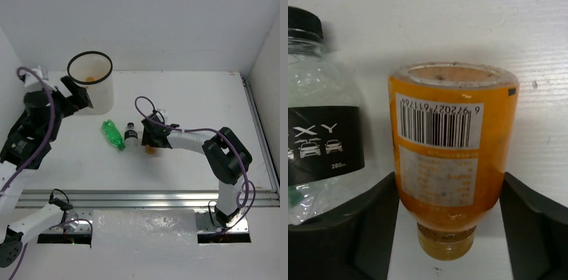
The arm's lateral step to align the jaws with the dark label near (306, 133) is 79 mm left.
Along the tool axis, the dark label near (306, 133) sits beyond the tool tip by 6 mm.
